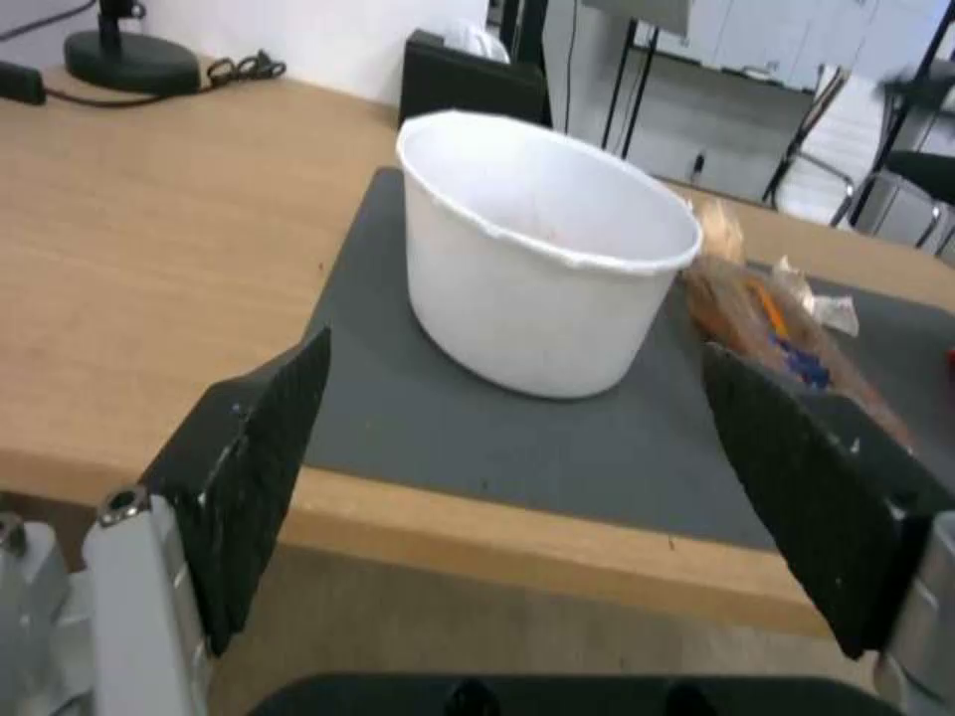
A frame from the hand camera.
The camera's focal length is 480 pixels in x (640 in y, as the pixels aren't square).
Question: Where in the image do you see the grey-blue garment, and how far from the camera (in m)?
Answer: can't see any grey-blue garment

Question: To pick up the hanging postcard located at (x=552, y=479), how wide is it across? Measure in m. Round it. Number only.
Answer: no hanging postcard in this image

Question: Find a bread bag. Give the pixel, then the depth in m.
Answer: (x=765, y=307), 0.44 metres

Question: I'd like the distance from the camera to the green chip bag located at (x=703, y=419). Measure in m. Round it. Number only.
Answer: can't see any green chip bag

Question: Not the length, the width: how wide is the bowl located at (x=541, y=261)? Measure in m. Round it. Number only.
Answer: 0.18

